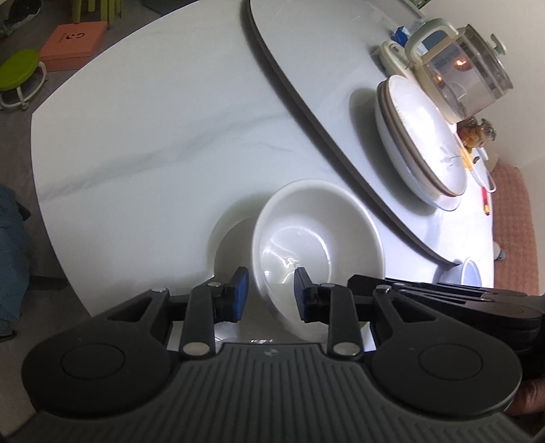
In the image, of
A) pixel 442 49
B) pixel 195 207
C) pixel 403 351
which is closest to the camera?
pixel 403 351

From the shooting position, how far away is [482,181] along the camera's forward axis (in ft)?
1.739

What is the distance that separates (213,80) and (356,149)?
0.175 m

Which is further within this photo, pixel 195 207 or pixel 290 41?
pixel 290 41

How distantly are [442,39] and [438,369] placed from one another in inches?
21.36

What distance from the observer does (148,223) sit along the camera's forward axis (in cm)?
17.3

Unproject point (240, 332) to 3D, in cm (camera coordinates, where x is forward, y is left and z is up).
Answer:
(17.0, 2.2, -8.4)

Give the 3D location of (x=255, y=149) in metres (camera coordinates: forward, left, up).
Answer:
(0.235, 0.016, 0.061)

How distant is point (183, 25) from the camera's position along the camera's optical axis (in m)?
0.248

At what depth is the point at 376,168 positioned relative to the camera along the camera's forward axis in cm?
27.8

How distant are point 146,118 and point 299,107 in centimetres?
17.0

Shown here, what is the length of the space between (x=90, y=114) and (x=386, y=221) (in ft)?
1.094

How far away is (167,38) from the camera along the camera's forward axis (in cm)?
23.1

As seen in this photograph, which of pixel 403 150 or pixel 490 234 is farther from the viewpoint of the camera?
pixel 490 234

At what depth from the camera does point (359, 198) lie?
278 mm

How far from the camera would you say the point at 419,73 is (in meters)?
0.377

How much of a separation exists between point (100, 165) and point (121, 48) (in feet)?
0.503

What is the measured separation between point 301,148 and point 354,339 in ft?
0.732

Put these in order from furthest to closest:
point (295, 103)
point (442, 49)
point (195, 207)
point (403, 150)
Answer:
point (442, 49) > point (295, 103) > point (403, 150) > point (195, 207)

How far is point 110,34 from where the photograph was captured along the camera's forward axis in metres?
0.989

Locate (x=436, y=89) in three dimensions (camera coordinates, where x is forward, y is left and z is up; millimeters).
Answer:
(356, -302, 231)

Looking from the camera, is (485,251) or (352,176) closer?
(352,176)

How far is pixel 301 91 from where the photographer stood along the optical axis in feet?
0.862
